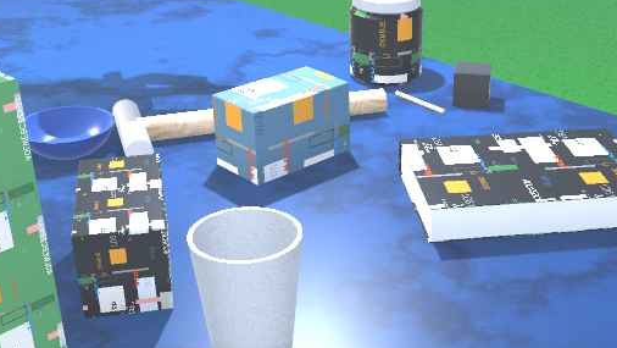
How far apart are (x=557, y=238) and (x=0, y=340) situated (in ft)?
1.452

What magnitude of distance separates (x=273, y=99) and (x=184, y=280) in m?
0.216

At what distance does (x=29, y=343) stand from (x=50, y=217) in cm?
25.1

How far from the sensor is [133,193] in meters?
0.720

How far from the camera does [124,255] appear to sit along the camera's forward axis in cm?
67.5

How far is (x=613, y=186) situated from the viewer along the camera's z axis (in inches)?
31.09

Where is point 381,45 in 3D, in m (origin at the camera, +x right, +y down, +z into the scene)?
(0.083, -0.146, 1.080)

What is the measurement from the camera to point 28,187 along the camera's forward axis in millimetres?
564

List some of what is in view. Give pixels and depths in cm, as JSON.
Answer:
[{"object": "cup", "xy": [248, 290], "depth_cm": 57.4}, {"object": "jar", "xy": [385, 34], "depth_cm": 107.3}, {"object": "box", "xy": [121, 236], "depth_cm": 66.8}]

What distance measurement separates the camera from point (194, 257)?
58.1 centimetres

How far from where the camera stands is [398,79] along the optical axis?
43.24 inches

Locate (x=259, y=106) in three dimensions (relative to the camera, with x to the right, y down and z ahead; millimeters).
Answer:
(-44, -60, 861)

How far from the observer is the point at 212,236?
62.1cm

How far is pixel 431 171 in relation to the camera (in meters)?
0.824
